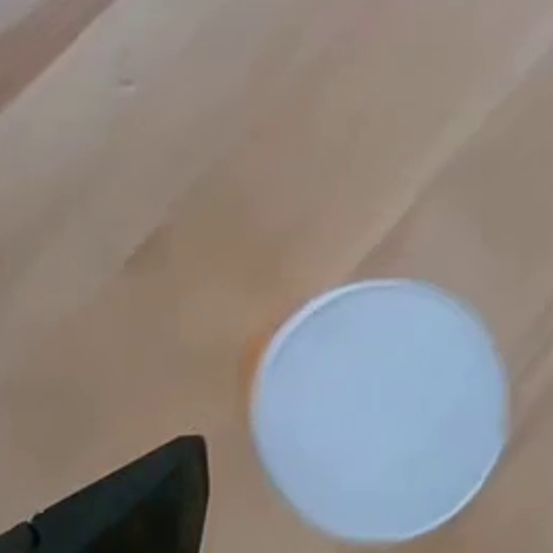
Q: is the white cap thinner than 8 cm across
Yes or no?
A: yes
Q: Give the depth of the white cap relative to the camera.
A: roughly 11.6 cm
